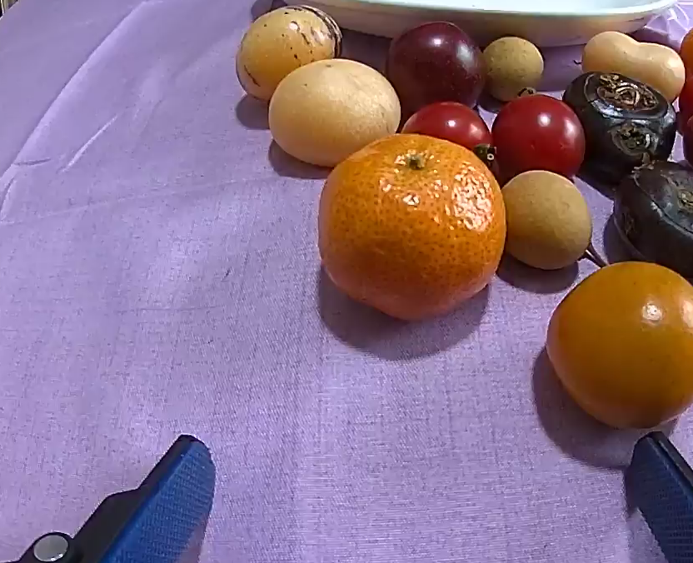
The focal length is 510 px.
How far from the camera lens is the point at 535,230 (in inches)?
5.10

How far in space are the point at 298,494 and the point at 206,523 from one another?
0.96 inches

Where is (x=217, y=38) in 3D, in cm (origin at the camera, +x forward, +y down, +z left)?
(27.2, -14.1, 8.0)

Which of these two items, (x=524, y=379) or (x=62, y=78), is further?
(x=62, y=78)

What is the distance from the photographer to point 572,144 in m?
0.146

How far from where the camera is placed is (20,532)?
0.110m

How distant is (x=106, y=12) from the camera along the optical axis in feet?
1.171

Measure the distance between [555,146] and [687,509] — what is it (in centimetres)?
11.2

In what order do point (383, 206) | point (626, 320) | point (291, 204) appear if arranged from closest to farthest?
point (626, 320) → point (383, 206) → point (291, 204)

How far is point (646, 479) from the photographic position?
9.3cm

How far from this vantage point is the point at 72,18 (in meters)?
0.370

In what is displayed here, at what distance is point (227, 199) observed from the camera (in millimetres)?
179

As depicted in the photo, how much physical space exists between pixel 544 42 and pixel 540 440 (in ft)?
0.573

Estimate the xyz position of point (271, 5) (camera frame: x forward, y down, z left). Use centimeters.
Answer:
(29.4, -17.7, 5.3)

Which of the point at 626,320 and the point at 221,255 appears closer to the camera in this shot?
the point at 626,320

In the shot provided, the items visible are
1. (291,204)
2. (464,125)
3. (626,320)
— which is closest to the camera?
(626,320)

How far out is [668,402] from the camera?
0.290 feet

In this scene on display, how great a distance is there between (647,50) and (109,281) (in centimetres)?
22.4

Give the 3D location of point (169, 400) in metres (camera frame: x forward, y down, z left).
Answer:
(0.132, 0.032, 0.049)

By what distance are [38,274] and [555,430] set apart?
0.596 ft

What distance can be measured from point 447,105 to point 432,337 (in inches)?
2.90

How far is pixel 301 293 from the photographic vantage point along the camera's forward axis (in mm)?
149

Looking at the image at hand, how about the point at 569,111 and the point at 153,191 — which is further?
the point at 153,191
